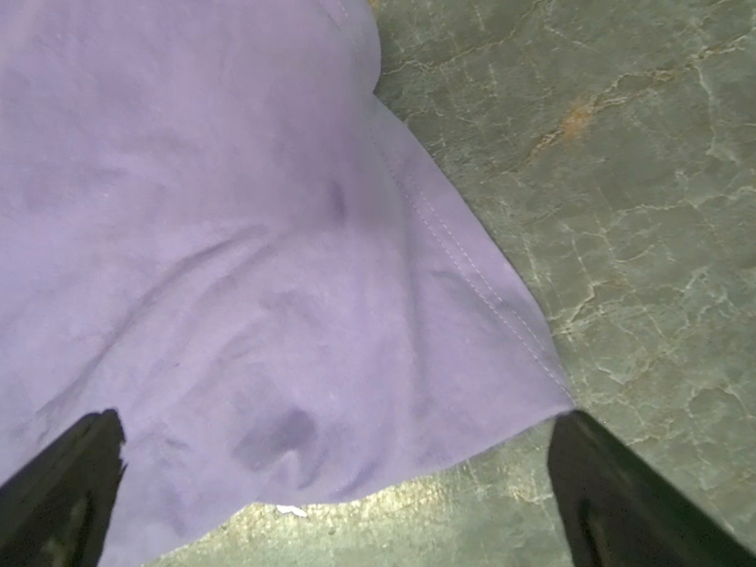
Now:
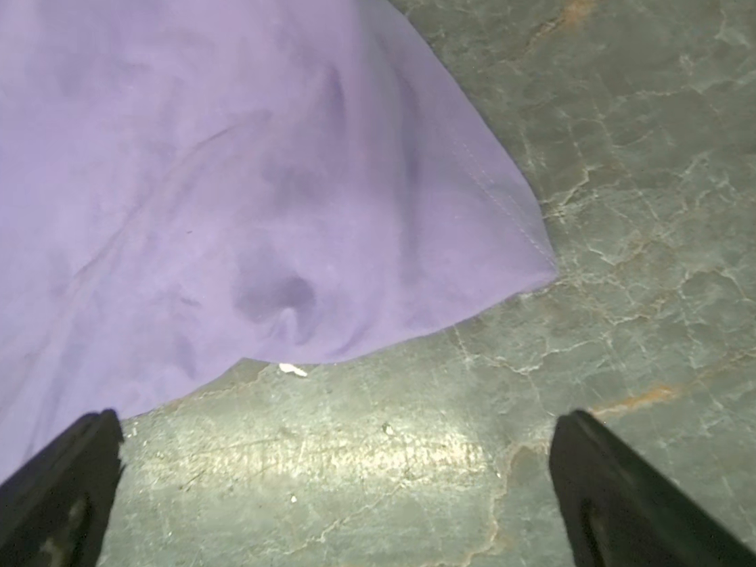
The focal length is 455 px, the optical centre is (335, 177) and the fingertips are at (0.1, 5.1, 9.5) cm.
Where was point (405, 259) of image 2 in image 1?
[415, 389]
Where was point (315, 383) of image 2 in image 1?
[315, 525]
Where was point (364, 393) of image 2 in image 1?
[370, 533]
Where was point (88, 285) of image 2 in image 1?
[56, 427]
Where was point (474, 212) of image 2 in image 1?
[485, 337]
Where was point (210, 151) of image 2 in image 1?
[199, 273]
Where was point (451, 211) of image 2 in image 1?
[461, 335]
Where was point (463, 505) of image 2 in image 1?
out of view
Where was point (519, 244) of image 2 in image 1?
[533, 373]
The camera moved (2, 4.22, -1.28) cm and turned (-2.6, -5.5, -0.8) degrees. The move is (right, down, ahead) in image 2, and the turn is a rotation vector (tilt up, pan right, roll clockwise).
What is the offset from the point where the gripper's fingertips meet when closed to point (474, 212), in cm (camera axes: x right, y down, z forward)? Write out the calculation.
In image 1: (485, 337)
Lens distortion: small, but non-square pixels can throw off triangulation
Estimated depth ≈ 21.1 cm
Right of the camera = (x - centre x) × depth / focal length = (474 - 335) × 21.1 / 455 = 6.4 cm
Down from the camera = (y - centre y) × depth / focal length = (212 - 177) × 21.1 / 455 = 1.6 cm
Offset = (right, down, depth) - fingertips = (6.4, 1.6, 21.1) - (0.1, 5.1, 9.5) = (6.3, -3.5, 11.6) cm
Is that point where the fingertips would close? no
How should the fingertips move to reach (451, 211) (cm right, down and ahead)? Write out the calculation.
In image 1: (461, 335)
Lens distortion: small, but non-square pixels can throw off triangulation
Estimated depth ≈ 21.3 cm
Right of the camera = (x - centre x) × depth / focal length = (451 - 335) × 21.3 / 455 = 5.4 cm
Down from the camera = (y - centre y) × depth / focal length = (211 - 177) × 21.3 / 455 = 1.6 cm
Offset = (right, down, depth) - fingertips = (5.4, 1.6, 21.3) - (0.1, 5.1, 9.5) = (5.3, -3.5, 11.8) cm
Is that point where the fingertips would close? no
